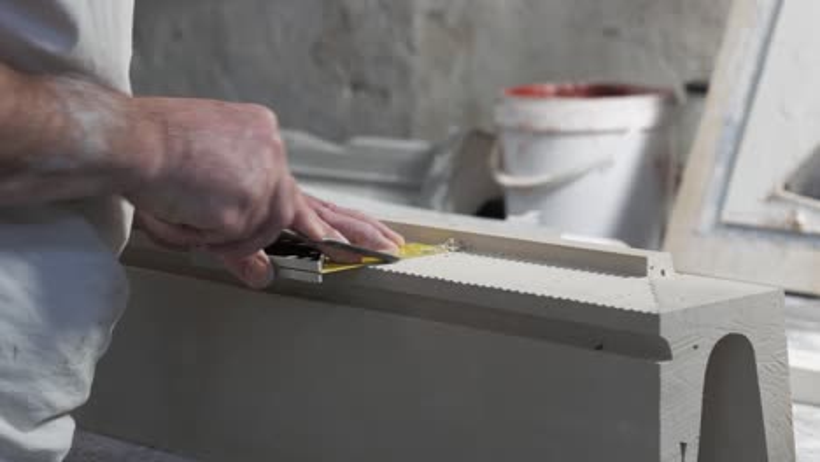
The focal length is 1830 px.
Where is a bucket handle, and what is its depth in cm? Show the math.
Pixel: (544, 177)
Endpoints: (493, 174), (612, 163)
Size in pixels = √((612 − 493)² + (174 − 163)²) = 120 px
Physical size ≈ 19.0 cm
Distance = focal length × physical size / size in pixels = 1830 × 19.0 / 120 = 289.8 cm
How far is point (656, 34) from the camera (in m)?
3.088
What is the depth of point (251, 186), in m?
1.724
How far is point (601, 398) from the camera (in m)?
1.786
